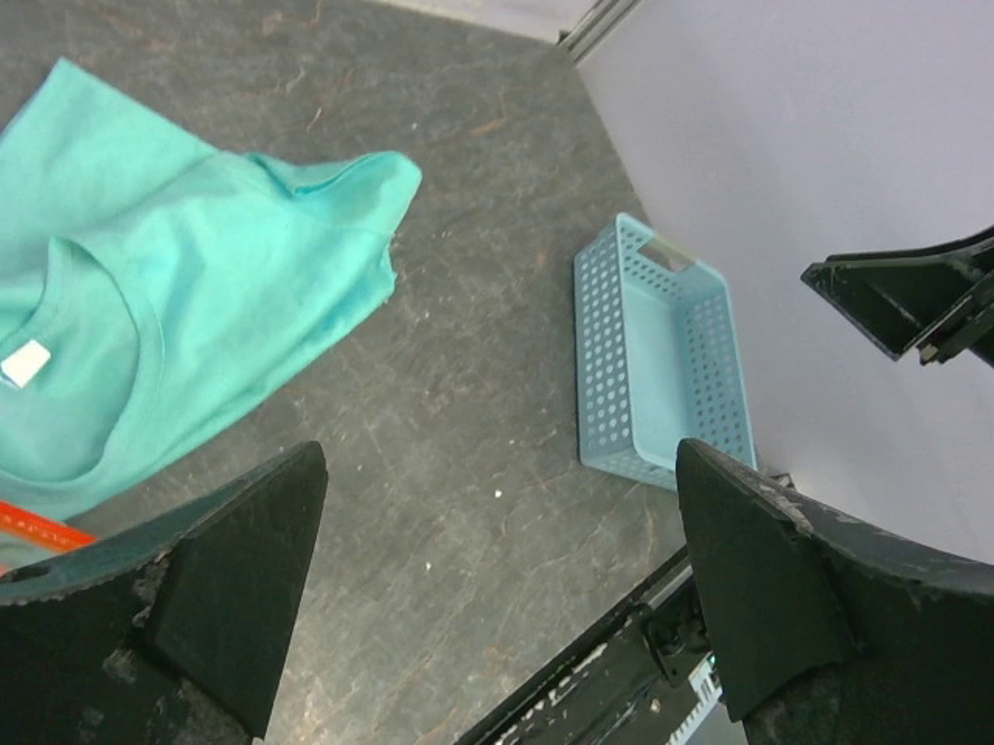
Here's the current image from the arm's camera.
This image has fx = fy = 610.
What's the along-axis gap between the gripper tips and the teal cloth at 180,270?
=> Approx. 24.1 centimetres.
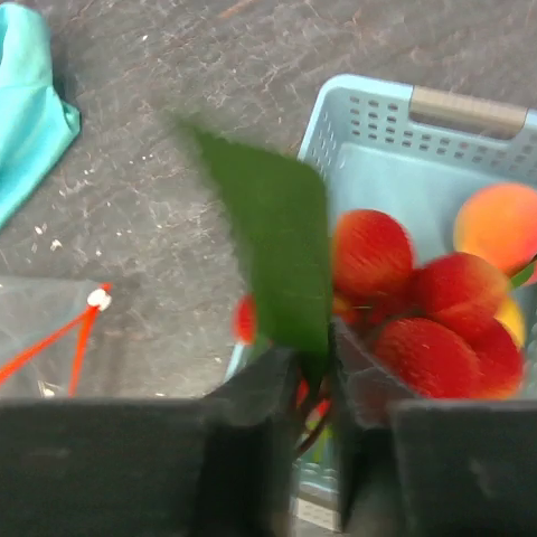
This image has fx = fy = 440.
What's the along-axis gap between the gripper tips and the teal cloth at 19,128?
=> Approx. 28.0 centimetres.
